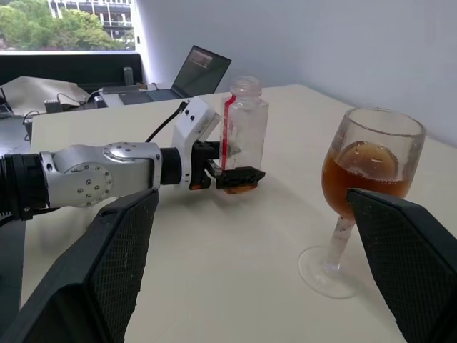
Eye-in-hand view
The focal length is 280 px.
If you packed items into a bag while scanning the picture left to right, would the drink go in after the bottle located at (245, 118)? Answer: yes
To push the drink toward the bottle located at (245, 118), which side of the drink does my hand go on, right or left, from the camera's view? Answer: right
